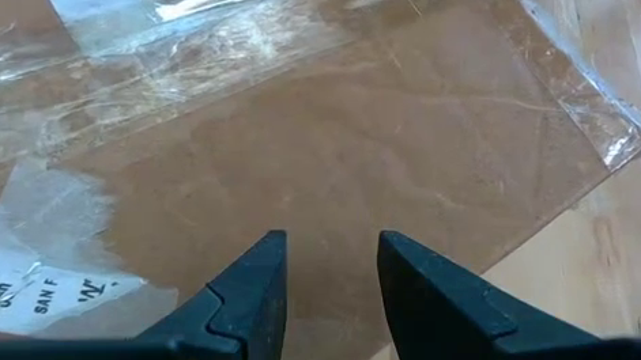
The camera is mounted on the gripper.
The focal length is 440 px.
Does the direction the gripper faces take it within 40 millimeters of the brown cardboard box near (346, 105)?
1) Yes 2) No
1
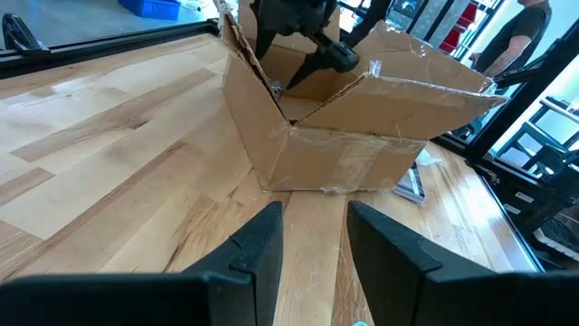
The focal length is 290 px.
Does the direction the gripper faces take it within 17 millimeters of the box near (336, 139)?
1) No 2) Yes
1
